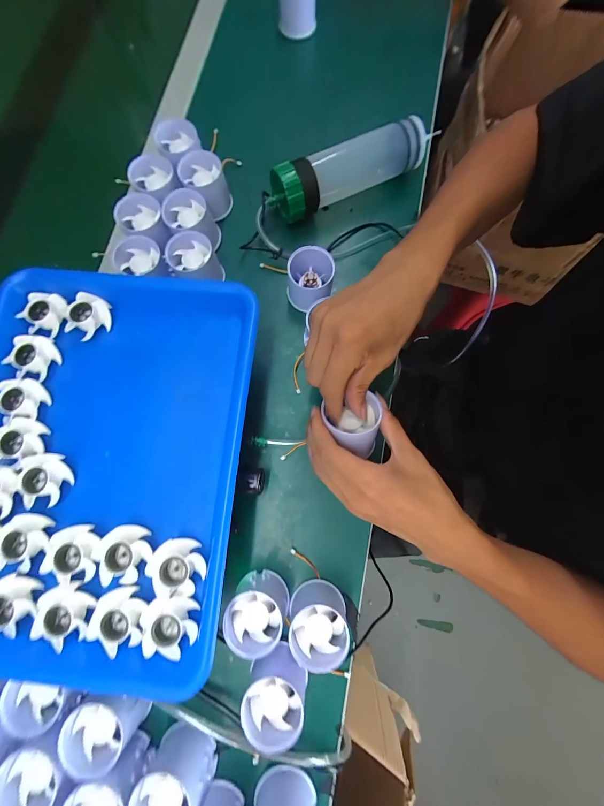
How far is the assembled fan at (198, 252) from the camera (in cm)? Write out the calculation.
Edges: (164, 259), (218, 259)
Real span: about 6.4 cm
Span in pixels = 218 - 164 = 54 px
Focal length: about 300 px
Depth = focal length * real span / span in pixels = 300 * 6.4 / 54 = 35.6 cm
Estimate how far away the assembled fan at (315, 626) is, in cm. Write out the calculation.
Edges: (319, 579), (319, 674)
Real span: about 8.9 cm
Span in pixels = 674 - 579 = 95 px
Depth = focal length * real span / span in pixels = 300 * 8.9 / 95 = 28.1 cm
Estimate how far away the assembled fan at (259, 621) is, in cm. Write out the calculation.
Edges: (266, 569), (245, 660)
Real span: about 8.8 cm
Span in pixels = sqrt((266 - 245)^2 + (660 - 569)^2) = 93 px
Depth = focal length * real span / span in pixels = 300 * 8.8 / 93 = 28.4 cm
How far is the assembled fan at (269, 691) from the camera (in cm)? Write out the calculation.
Edges: (280, 641), (271, 754)
Real span: about 10.1 cm
Span in pixels = sqrt((280 - 271)^2 + (754 - 641)^2) = 113 px
Depth = focal length * real span / span in pixels = 300 * 10.1 / 113 = 26.8 cm
